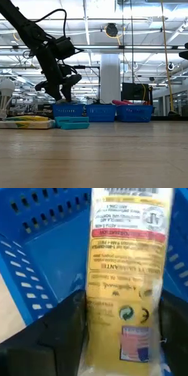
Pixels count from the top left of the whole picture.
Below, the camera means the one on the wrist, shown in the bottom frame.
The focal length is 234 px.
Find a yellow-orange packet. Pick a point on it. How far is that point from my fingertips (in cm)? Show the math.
Where the fingertips would meet: at (117, 296), depth ≈ 11.0 cm
Yellow-orange packet: at (127, 253), depth ≈ 8.8 cm
Forward = object depth − fingertip depth = 8.8 − 11.0 = -2.2 cm
Right of the fingertips ≈ 0.1 cm
Down from the fingertips ≈ -2.0 cm
Total distance = √(forward² + right² + down²) = √((-2.2)² + 0.1² + (-2.0)²) = 3.0 cm
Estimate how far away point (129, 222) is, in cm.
8.7
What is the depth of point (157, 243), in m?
0.089
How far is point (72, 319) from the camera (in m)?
0.077
